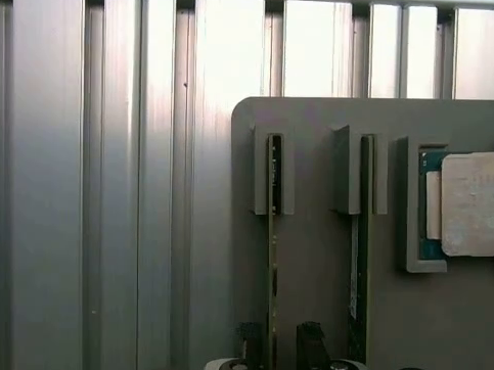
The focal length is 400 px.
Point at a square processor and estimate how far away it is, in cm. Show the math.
Pixel: (487, 203)
Endpoints: (489, 152), (489, 256)
Apparent span = 256 − 152 = 104 px
Real span ≈ 4.3 cm
Distance = focal length × real span ÷ apparent span = 400 × 4.3 ÷ 104 = 16.5 cm
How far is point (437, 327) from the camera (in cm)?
18.1
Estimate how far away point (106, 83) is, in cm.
18.0
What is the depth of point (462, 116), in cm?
18.0
